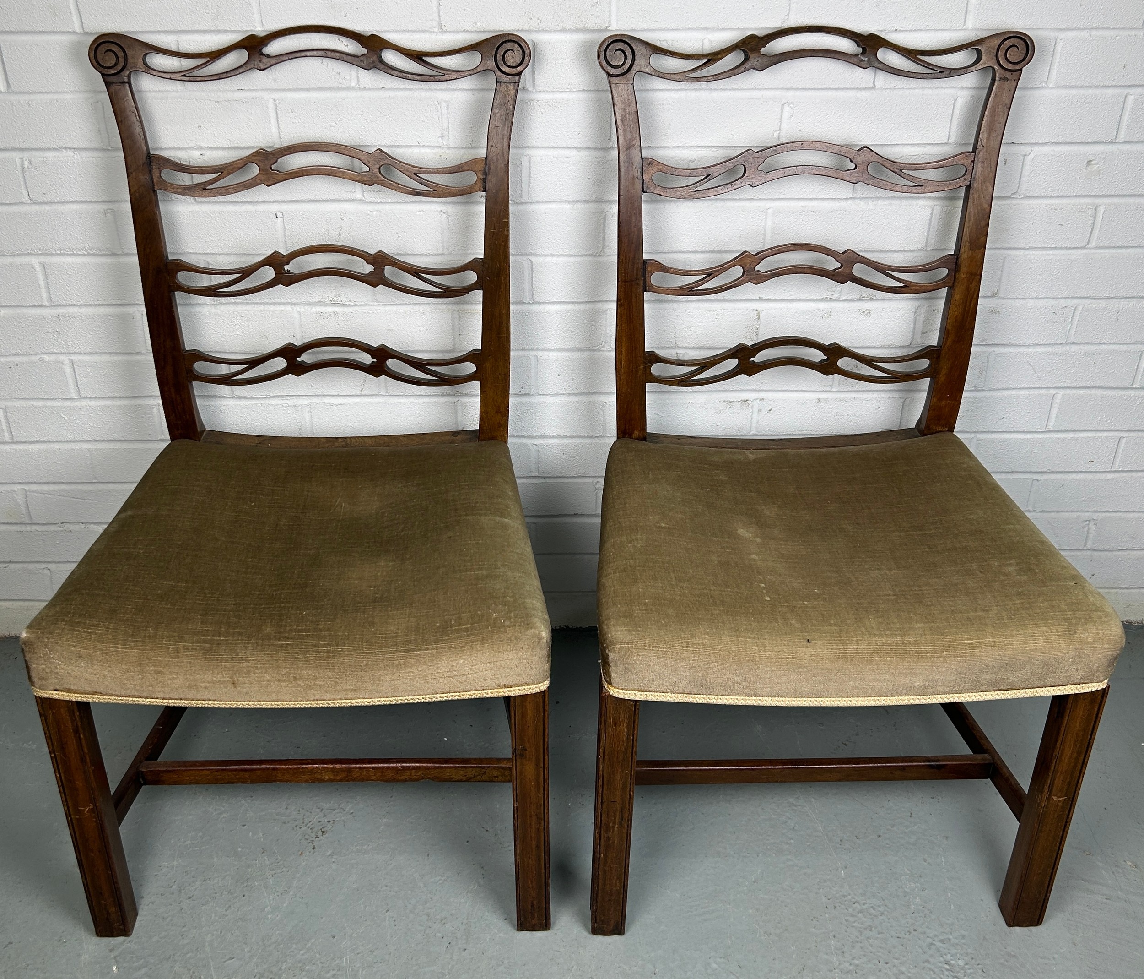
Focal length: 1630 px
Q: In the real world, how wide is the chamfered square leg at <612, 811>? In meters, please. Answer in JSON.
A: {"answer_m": 0.04}
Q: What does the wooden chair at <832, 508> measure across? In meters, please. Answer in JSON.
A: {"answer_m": 0.44}
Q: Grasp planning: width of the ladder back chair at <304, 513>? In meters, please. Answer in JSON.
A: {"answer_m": 0.43}
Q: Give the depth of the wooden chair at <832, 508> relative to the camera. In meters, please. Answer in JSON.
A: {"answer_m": 1.87}
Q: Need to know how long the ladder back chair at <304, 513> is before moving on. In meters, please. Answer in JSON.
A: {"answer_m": 1.02}
